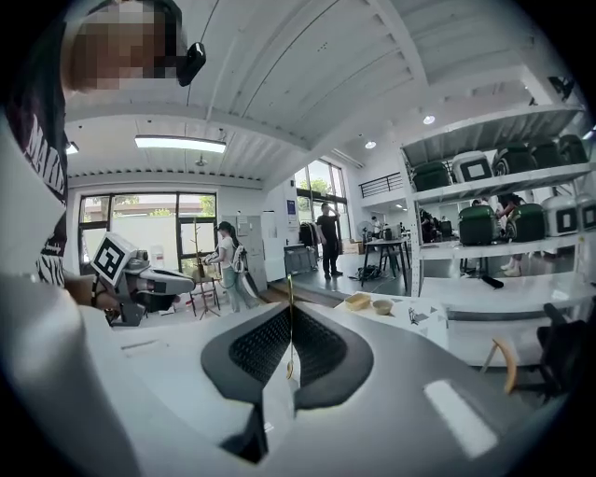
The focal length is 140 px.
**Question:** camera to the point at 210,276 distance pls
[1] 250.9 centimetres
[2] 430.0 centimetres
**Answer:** 1

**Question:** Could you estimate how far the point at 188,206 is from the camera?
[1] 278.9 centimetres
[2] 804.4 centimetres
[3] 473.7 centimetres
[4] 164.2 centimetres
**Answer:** 1

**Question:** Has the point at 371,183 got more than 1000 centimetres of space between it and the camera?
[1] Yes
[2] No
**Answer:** 2

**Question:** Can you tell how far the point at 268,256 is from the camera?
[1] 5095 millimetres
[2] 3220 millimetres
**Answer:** 2

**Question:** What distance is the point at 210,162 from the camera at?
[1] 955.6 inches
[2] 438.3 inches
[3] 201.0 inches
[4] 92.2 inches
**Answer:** 4

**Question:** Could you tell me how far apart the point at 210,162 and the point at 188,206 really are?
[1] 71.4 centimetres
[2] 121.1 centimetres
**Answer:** 2

